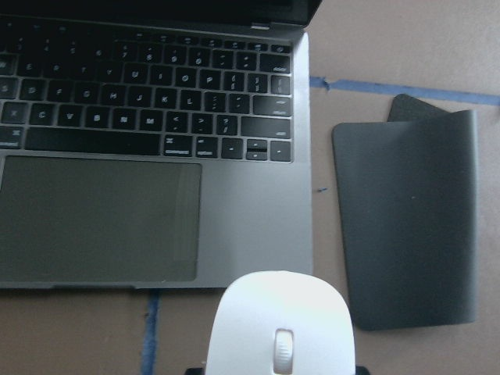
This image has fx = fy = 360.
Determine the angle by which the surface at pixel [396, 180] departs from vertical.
84 deg
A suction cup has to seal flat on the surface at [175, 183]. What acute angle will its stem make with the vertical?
1 deg
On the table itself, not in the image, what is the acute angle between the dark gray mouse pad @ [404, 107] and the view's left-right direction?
3 deg
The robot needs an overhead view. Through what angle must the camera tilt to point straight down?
15 deg
